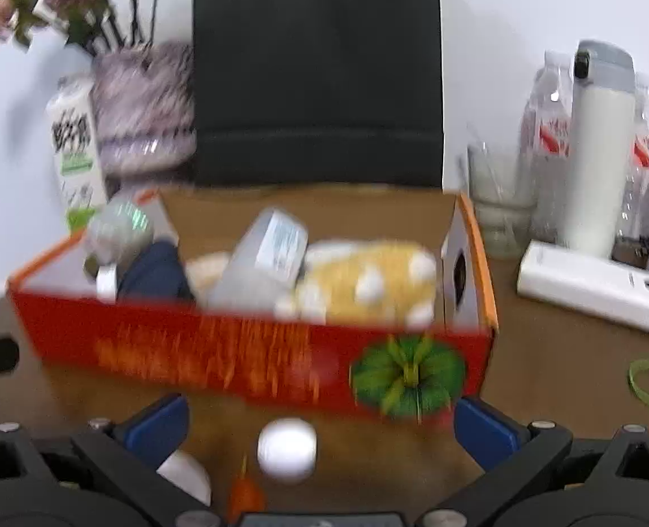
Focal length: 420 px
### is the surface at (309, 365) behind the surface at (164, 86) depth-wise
no

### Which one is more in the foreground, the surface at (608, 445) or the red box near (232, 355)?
the surface at (608, 445)

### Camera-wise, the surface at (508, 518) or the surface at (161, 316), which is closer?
the surface at (508, 518)

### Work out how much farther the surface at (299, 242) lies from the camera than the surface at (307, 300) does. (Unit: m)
0.063 m

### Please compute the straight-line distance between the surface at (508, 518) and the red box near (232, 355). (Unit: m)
0.186 m

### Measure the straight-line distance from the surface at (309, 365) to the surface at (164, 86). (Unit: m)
0.363 m

